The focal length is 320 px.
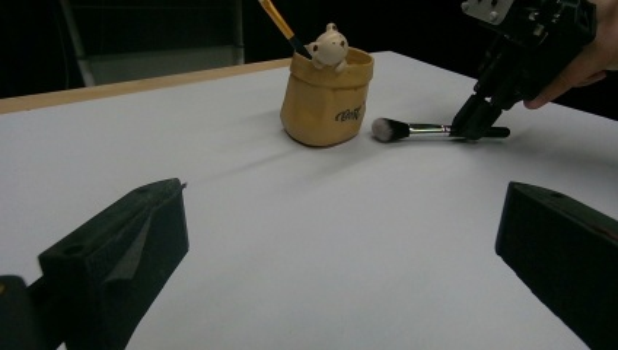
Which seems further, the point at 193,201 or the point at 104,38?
the point at 104,38

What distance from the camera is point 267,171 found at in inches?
10.36

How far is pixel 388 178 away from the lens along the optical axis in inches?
10.75

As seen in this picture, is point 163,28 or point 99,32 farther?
point 163,28

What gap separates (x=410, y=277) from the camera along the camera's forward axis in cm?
18.8

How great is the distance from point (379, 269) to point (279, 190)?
9.6cm

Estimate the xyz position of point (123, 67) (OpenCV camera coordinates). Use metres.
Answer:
(-0.860, -0.496, 1.446)

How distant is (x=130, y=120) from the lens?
313mm

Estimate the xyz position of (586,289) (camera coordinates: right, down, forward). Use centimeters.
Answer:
(5.5, 2.3, 6.3)

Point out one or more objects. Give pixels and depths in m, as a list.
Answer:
- tan cup (327,99): 0.274 m

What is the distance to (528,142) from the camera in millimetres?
362

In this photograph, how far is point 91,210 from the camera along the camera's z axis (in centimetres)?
20.6

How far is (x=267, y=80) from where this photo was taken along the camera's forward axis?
447 mm

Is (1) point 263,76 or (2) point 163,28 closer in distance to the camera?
(1) point 263,76

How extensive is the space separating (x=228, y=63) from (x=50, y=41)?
2.441 feet

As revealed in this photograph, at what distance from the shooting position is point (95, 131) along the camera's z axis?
288 mm

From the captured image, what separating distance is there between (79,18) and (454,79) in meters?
1.49

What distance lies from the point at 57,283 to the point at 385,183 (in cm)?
23.9
